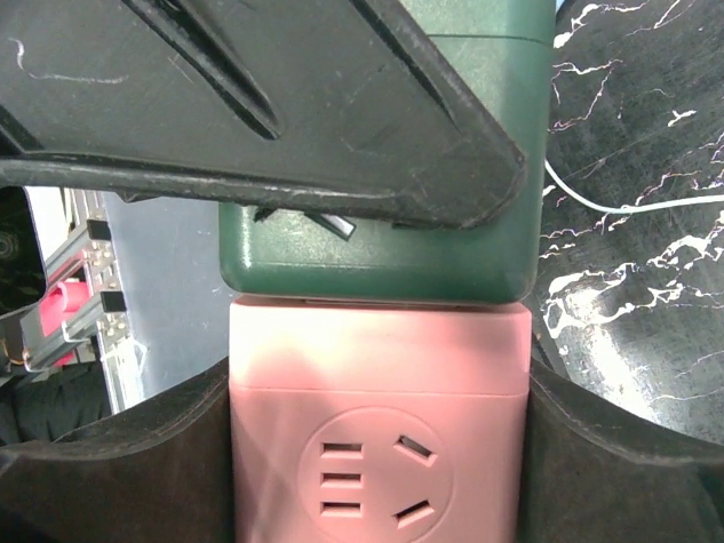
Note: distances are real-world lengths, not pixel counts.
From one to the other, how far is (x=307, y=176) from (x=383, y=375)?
0.130 ft

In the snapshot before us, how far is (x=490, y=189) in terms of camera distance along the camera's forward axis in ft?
0.225

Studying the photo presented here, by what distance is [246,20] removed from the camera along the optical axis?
6.7 centimetres

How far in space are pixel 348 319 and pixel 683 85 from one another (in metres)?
0.323

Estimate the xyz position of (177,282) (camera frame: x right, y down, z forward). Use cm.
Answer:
(-22.5, 1.4, 62.0)

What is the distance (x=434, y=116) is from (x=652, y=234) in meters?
0.303

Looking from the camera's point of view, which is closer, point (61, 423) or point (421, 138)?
point (421, 138)

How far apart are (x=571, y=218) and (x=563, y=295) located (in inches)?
2.14

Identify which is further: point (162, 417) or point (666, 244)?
point (666, 244)

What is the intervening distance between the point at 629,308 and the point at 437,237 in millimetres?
289

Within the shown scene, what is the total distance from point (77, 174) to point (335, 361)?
50 millimetres

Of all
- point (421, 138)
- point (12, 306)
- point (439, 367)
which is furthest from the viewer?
point (12, 306)

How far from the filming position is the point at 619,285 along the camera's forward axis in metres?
0.323

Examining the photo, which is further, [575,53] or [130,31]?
[575,53]

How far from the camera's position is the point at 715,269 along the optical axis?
29.1cm

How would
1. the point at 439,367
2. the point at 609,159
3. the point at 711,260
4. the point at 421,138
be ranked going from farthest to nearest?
the point at 609,159 → the point at 711,260 → the point at 439,367 → the point at 421,138

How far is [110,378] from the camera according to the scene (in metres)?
0.706

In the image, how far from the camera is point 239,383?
0.093 m

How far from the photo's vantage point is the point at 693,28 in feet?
0.987

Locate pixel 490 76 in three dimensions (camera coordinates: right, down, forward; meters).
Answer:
(0.021, -0.032, 0.080)

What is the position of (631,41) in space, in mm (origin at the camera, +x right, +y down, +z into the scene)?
(181, -154, 322)

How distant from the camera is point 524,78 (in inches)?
3.16

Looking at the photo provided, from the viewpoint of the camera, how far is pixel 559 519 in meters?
0.079
